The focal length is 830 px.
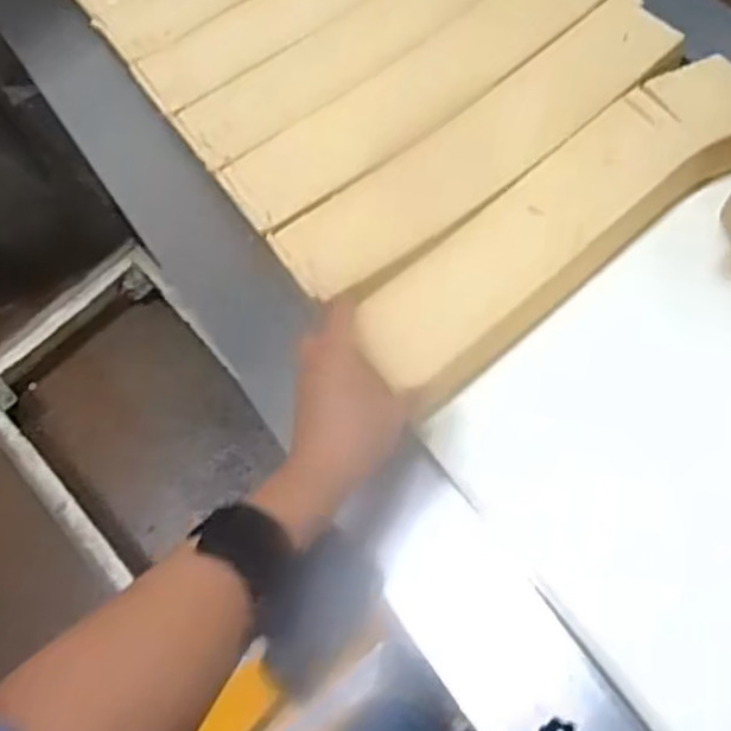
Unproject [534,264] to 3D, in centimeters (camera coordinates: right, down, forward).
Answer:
(12.4, -7.6, 59.3)

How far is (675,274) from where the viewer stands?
64.2 cm

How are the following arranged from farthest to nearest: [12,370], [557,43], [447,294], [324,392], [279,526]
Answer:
[12,370] > [557,43] > [447,294] > [324,392] > [279,526]

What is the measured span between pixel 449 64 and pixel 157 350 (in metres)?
1.21

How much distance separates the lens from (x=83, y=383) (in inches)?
68.48

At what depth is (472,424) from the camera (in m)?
0.65

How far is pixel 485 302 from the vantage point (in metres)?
0.59

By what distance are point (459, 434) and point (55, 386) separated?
4.210ft

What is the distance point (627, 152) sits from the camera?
2.000 feet

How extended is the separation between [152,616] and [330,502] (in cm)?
11.6

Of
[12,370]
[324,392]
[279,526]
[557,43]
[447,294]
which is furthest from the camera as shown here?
[12,370]

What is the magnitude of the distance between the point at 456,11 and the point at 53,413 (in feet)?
4.30

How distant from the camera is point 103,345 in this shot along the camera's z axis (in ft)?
5.72

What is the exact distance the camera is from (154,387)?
176.1cm

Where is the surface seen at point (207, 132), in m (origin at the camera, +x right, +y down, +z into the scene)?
(-0.134, -0.201, 0.690)

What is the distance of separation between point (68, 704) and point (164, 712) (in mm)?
38

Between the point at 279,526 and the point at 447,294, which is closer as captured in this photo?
the point at 279,526

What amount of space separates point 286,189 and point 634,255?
0.939 ft

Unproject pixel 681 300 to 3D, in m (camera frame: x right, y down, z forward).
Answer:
(0.249, -0.053, 0.637)

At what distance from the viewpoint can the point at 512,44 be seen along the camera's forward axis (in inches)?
25.95

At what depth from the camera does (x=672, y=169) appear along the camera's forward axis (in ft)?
1.95

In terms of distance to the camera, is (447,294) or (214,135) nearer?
(447,294)

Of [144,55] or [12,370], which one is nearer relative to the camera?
[144,55]
